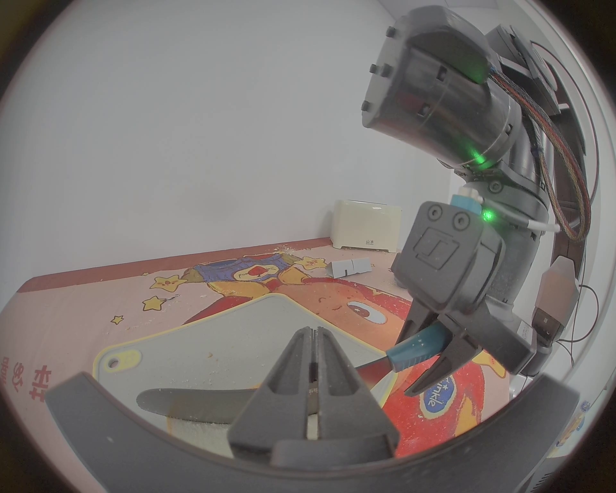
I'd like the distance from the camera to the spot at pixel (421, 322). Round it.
4 inches
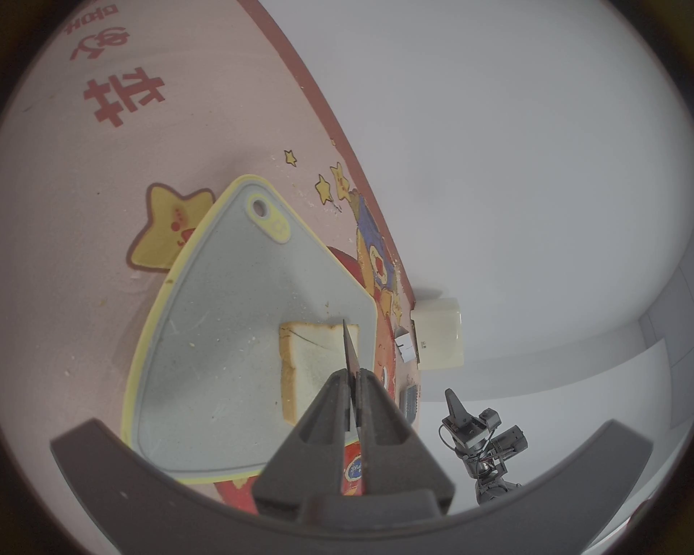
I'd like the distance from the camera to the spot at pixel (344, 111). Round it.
11 inches
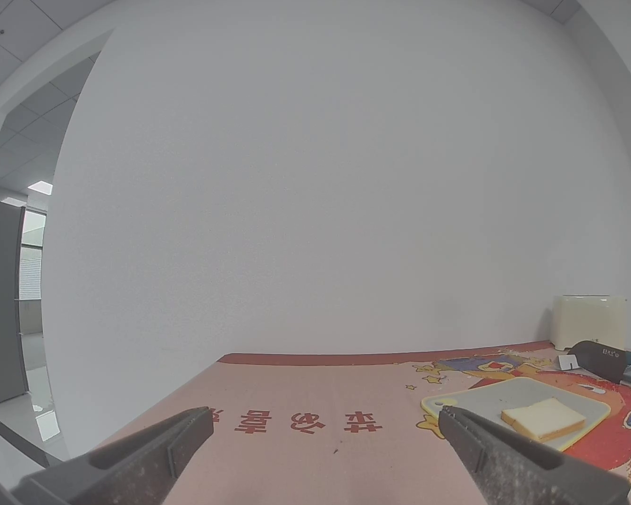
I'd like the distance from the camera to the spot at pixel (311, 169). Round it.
28 inches
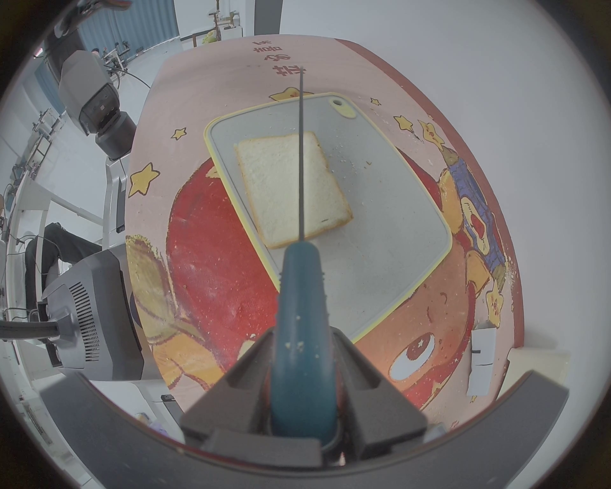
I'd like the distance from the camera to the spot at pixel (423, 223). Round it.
6 inches
